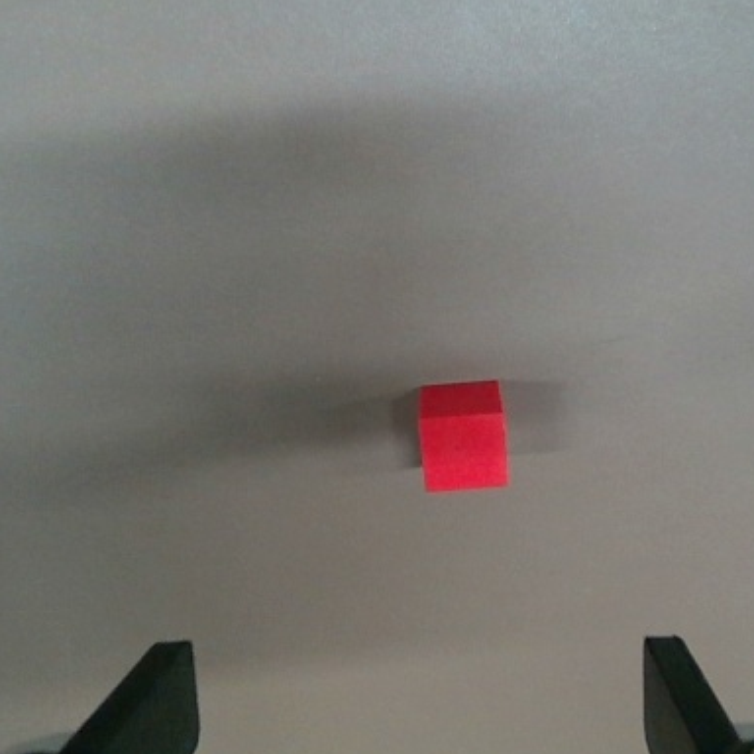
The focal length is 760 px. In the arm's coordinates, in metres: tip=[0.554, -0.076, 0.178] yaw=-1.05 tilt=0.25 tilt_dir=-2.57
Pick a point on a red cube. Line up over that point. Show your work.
Red cube: pixel (460, 413)
Spot straight below the gripper: (436, 361)
Offset right in the image ≈ 0.011 m
Offset up in the image ≈ -0.012 m
Image right, in the arm's axes = (cos(yaw), sin(yaw)) = (cos(-1.05), sin(-1.05)) = (0.498, -0.867)
Image up, in the arm's axes = (-sin(yaw), cos(yaw)) = (0.867, 0.498)
Move = offset right * image right + offset up * image up = 0.011 * (0.498, -0.867) + (-0.012) * (0.867, 0.498) = (-0.005, -0.016) m
New position = tip + move = (0.554, -0.076) + (-0.005, -0.016) = (0.549, -0.092) m
Length of the move = sqrt((-0.005)^2 + (-0.016)^2) = 0.017 m
Lined up before moving (within 0.02 m)? 0.017 < 0.02, so yes
